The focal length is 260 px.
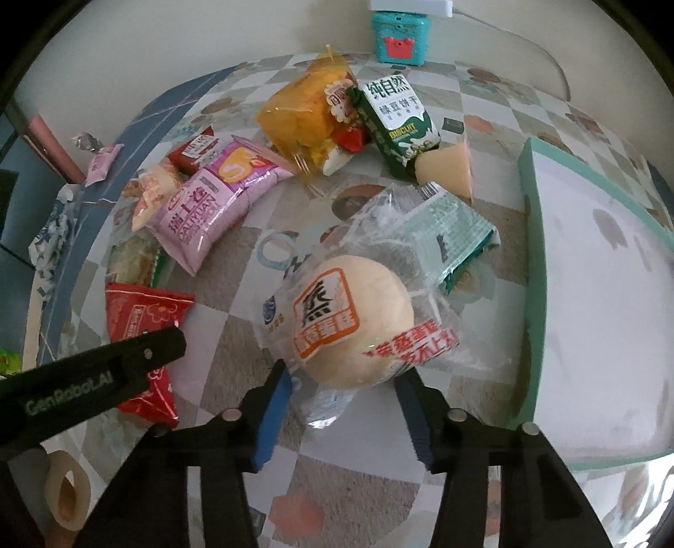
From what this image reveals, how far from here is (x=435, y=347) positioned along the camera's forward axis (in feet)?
0.30

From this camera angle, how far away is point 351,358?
0.09 meters

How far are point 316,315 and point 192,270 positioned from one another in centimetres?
10.4

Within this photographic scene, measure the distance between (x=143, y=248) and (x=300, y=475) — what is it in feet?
0.62

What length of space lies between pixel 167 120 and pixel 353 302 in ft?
1.49

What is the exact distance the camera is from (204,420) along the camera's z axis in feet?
0.41

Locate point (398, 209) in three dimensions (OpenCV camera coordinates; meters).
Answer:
(0.029, -0.045, 0.126)

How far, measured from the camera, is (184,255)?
0.14 metres

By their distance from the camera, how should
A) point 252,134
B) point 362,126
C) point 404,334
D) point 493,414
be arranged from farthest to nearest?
point 252,134
point 362,126
point 493,414
point 404,334

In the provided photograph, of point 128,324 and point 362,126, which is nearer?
point 128,324

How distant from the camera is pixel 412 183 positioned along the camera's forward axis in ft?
0.55

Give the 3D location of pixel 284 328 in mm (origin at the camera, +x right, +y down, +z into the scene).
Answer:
(-24, 13, 107)

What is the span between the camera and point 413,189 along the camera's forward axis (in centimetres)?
13.2

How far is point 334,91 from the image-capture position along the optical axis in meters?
0.13

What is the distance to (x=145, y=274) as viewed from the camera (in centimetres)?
15.2

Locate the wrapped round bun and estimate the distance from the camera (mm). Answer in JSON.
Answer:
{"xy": [349, 324], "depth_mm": 88}

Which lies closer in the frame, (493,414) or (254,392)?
(254,392)

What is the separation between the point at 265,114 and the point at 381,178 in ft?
0.30
